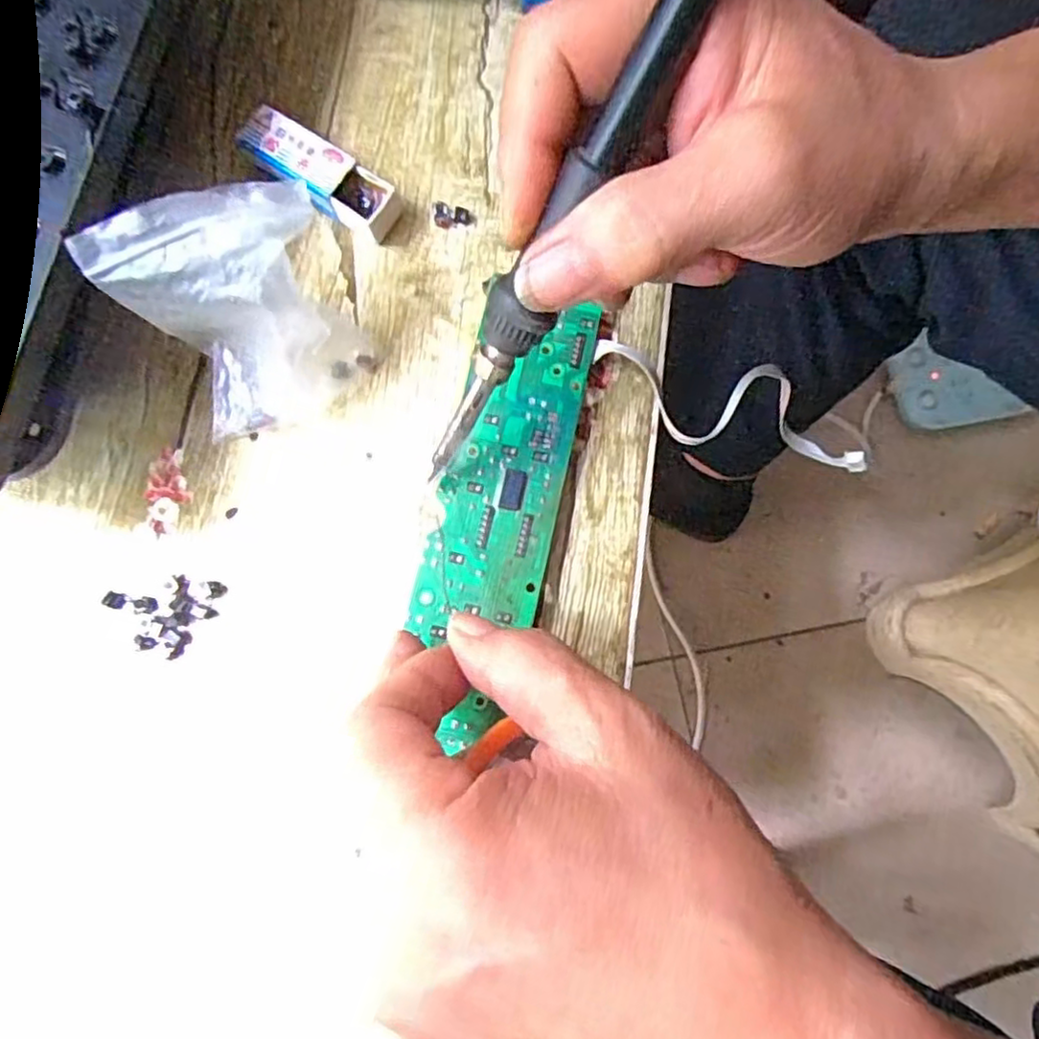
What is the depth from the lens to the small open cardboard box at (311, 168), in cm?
28.5
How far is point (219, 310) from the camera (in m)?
0.22
